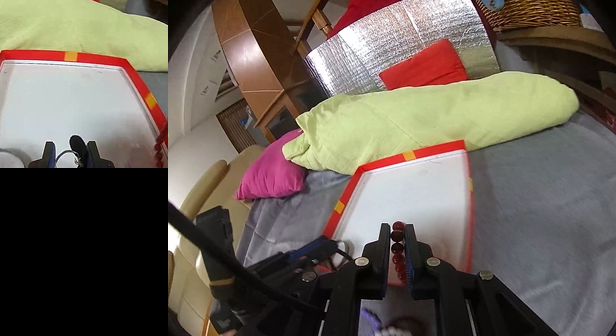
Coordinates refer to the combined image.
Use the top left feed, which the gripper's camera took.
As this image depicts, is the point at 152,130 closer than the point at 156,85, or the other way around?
the point at 152,130

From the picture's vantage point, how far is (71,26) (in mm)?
336

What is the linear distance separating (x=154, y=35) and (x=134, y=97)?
0.203 meters

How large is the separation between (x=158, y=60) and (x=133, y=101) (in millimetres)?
174

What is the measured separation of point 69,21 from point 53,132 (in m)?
0.225

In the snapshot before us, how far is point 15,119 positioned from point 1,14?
200mm

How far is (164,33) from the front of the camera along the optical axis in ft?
1.427

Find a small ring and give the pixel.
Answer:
[67,163]

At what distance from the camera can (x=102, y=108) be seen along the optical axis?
27.2cm

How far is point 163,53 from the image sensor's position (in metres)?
0.411

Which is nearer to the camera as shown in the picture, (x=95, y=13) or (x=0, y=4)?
(x=0, y=4)

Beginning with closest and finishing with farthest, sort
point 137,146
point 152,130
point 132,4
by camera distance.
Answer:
1. point 137,146
2. point 152,130
3. point 132,4

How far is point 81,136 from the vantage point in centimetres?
22.0

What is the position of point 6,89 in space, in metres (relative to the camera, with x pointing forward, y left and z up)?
(0.261, 0.126, -0.008)

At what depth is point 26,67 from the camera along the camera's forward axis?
316 mm

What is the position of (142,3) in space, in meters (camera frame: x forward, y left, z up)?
(0.994, -0.392, 0.534)

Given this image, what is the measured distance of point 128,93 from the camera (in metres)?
0.319

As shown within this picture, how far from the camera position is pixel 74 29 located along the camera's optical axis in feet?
1.117
